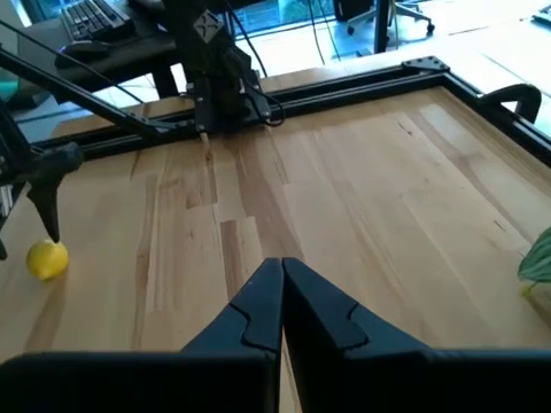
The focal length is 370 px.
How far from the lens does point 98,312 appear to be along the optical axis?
1.249 feet

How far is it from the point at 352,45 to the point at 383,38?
448 millimetres

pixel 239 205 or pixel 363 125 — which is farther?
pixel 363 125

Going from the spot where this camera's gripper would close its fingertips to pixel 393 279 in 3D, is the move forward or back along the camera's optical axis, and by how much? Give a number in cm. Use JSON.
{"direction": "forward", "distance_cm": 26.7}

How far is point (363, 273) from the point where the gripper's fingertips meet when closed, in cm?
29.3

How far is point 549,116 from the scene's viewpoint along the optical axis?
2097mm

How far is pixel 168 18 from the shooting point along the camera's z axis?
51.8cm

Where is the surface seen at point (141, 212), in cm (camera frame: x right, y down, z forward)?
(-18.3, 0.9, 49.5)

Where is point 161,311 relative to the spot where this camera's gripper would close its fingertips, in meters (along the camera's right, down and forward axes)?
(-0.121, 0.090, 0.265)

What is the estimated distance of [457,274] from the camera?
374 millimetres

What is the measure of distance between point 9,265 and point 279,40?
3.39 meters

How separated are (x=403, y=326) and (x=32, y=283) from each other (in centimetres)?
41.1

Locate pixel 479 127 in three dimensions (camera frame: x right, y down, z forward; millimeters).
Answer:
(293, -114, 553)

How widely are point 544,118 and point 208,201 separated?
88.83 inches

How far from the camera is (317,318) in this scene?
0.07 metres

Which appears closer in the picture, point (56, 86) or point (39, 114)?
point (56, 86)

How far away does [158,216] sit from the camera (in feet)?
1.60

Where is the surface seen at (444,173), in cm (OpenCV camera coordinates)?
(21.5, -4.2, 48.7)

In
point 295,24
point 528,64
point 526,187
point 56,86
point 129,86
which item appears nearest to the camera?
point 526,187

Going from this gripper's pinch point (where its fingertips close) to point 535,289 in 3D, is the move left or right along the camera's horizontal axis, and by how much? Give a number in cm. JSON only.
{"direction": "right", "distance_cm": 23.4}

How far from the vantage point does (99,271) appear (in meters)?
0.42

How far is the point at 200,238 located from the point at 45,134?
0.44 metres

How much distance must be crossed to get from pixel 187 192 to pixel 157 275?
0.15 metres

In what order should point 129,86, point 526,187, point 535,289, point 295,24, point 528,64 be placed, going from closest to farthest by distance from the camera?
1. point 535,289
2. point 526,187
3. point 129,86
4. point 528,64
5. point 295,24

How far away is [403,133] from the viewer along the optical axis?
563 mm

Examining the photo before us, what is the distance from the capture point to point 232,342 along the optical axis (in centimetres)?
5.9

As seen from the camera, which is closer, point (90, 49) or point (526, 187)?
point (526, 187)
